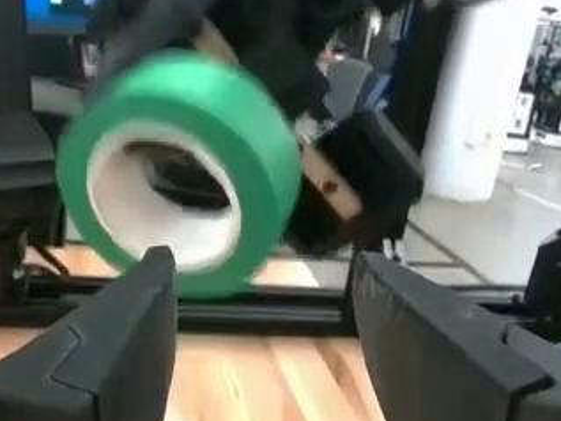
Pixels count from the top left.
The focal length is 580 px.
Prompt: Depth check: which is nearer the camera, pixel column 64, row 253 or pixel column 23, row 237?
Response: pixel column 23, row 237

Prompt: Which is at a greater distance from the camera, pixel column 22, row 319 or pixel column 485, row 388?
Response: pixel column 22, row 319

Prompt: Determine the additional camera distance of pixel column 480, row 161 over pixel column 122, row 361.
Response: 4.173 m

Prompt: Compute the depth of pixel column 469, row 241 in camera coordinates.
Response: 3.751 m

